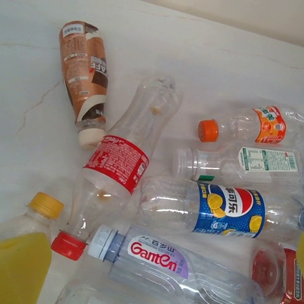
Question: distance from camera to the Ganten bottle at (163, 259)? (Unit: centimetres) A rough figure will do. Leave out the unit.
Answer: 23

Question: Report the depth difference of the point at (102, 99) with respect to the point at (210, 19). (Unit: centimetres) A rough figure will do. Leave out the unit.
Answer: -16

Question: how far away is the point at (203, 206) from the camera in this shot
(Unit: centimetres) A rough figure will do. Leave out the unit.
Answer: 26

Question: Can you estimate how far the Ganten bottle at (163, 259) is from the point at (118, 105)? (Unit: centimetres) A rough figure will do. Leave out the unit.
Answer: 22

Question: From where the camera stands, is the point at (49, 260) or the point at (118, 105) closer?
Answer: point at (49, 260)

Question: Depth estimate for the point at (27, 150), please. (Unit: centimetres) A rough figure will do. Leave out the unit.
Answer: 31

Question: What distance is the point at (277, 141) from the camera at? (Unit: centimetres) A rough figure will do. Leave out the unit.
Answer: 33

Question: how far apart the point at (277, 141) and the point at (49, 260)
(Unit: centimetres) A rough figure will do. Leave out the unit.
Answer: 32

